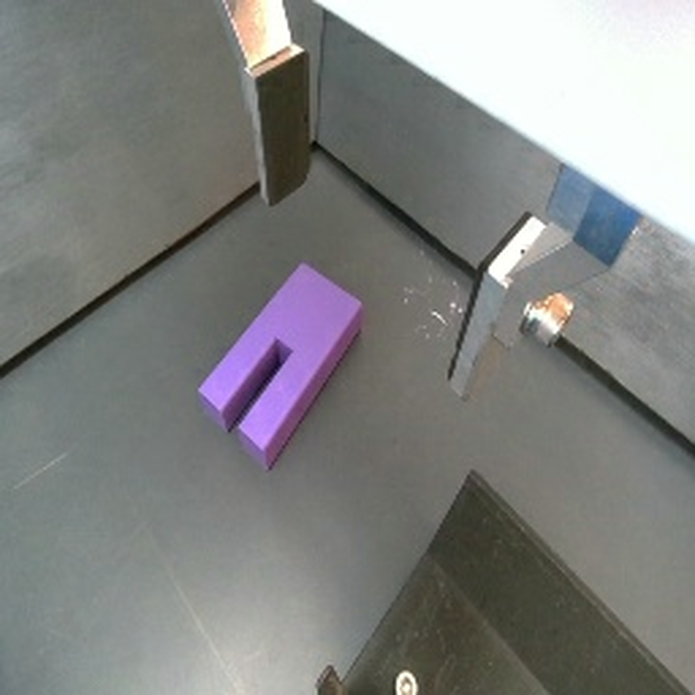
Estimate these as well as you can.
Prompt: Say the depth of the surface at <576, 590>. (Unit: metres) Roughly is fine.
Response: 0.18

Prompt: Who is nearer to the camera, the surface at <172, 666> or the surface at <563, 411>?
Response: surface at <172, 666>

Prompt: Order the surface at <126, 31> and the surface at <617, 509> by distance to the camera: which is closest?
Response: surface at <617, 509>

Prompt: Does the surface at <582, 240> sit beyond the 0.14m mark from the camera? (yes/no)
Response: No

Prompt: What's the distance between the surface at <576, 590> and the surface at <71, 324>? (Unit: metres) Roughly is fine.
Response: 0.33

